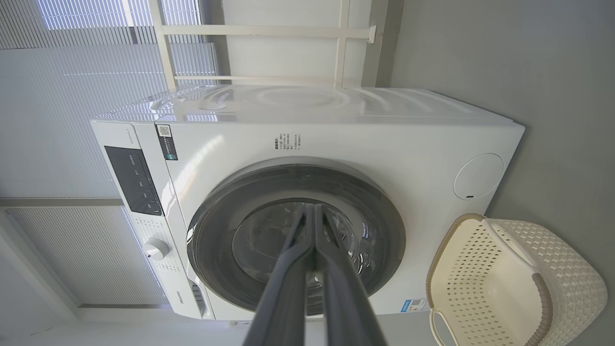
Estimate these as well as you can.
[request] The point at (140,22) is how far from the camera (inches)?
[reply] about 39.7 in
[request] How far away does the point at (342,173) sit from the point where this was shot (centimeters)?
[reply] about 39.7 cm
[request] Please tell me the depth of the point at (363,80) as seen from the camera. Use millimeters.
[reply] about 1101 mm
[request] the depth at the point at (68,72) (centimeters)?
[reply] about 108.0 cm
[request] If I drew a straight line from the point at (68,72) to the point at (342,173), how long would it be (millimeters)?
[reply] about 1471 mm
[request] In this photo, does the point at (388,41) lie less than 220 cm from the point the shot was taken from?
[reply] yes
